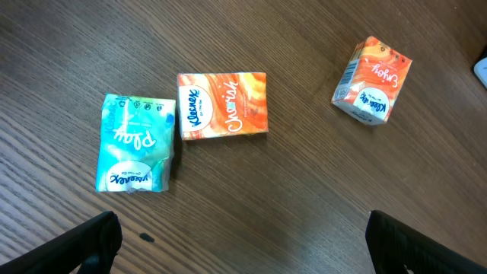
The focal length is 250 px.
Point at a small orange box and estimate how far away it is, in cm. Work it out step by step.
Pixel: (372, 79)
Endpoints: (346, 69), (398, 94)
Apparent size = sqrt((398 - 346)^2 + (94 - 69)^2) = 58 px
Physical size: about 5.5 cm
Depth = focal length * physical size / apparent size = 250 * 5.5 / 58 = 23.7 cm
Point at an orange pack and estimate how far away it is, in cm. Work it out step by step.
Pixel: (222, 105)
Endpoints: (178, 107), (266, 104)
Apparent size = sqrt((266 - 178)^2 + (107 - 104)^2) = 88 px
Physical size: about 7.1 cm
Depth = focal length * physical size / apparent size = 250 * 7.1 / 88 = 20.2 cm
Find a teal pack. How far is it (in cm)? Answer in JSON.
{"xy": [135, 143], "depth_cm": 17.3}
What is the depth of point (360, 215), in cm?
26.9
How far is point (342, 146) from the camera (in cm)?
26.2
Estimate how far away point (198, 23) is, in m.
0.22
